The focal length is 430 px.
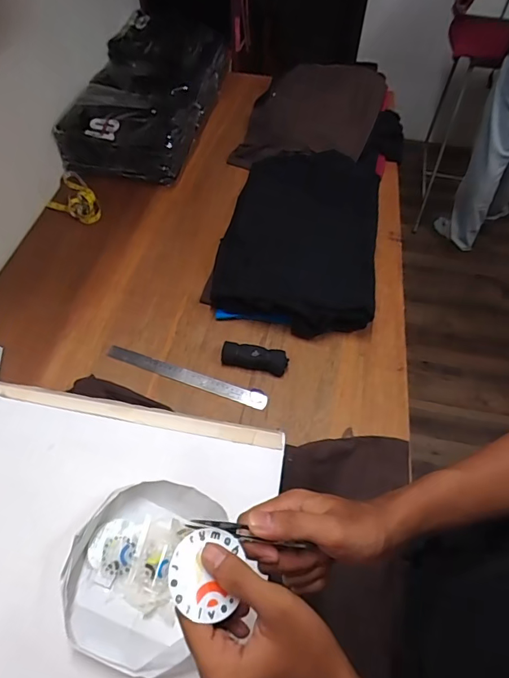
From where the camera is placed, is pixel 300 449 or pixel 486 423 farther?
pixel 486 423

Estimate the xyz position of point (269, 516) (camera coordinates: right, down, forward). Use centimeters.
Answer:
(1.1, 13.5, 33.1)

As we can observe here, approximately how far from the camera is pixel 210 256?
1012 millimetres

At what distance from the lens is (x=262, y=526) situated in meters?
0.324

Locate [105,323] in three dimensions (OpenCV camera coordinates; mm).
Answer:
(-306, -32, 894)

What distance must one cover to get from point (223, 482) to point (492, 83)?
7.089 ft

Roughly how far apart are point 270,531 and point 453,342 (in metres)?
1.797

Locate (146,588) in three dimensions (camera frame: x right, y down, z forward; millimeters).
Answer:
(-119, 274, 481)

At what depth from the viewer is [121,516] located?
523mm

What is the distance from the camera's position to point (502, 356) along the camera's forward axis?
1.857 m

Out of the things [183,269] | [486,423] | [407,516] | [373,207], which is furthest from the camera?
[486,423]

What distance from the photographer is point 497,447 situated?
0.400 metres

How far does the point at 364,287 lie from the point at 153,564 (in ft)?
2.103

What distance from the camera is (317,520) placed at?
0.329 meters

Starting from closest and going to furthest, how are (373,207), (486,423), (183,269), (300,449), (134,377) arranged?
(300,449) < (134,377) < (183,269) < (373,207) < (486,423)

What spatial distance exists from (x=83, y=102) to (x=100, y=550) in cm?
109.1

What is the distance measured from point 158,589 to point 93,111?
111.2 cm

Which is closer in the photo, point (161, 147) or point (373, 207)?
point (161, 147)

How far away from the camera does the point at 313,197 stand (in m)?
1.200

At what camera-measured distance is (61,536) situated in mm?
510

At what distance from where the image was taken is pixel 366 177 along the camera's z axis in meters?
1.209

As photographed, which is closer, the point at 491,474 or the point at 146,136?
the point at 491,474

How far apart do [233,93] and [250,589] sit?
4.919 ft
